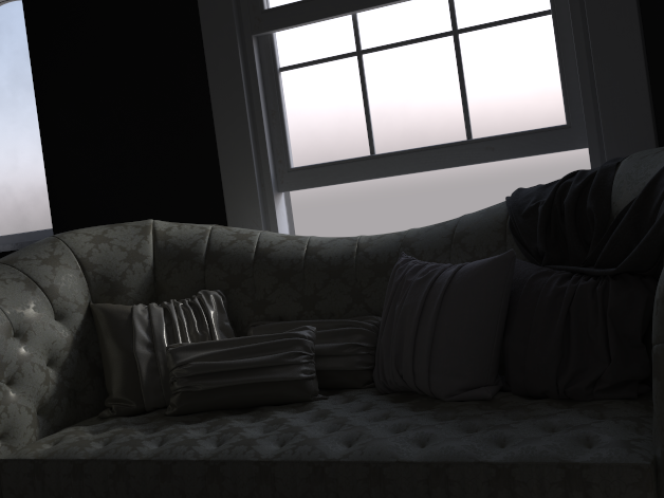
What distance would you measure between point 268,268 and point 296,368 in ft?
1.96

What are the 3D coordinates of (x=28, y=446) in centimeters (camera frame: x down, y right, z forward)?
(65, -100, 305)

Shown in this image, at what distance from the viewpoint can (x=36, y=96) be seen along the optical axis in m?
4.82

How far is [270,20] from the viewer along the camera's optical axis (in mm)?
4141

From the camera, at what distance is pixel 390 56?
403 centimetres

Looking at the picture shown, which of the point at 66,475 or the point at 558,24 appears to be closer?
the point at 66,475

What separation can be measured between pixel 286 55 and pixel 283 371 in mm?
1682

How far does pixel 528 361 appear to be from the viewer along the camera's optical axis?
2.83 m

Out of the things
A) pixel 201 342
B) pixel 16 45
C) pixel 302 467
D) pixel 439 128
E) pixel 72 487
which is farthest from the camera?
pixel 16 45

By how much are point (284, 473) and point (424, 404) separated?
1.85ft

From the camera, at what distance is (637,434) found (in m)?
2.39

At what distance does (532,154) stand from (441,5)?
28.8 inches

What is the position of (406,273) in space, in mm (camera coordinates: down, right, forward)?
(81, 248, 3177)

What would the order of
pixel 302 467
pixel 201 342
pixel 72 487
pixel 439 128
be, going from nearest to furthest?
pixel 302 467, pixel 72 487, pixel 201 342, pixel 439 128

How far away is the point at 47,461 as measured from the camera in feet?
9.57

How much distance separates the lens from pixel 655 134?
3.58 metres

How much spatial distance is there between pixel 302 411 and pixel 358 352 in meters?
0.32

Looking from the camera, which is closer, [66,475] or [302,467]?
[302,467]

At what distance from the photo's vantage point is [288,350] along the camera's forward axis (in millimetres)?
3193

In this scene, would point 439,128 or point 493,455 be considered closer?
point 493,455

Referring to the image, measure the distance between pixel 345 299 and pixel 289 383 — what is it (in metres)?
0.48

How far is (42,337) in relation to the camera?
10.9 feet

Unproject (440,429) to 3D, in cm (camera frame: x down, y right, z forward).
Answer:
(49, 29, 257)
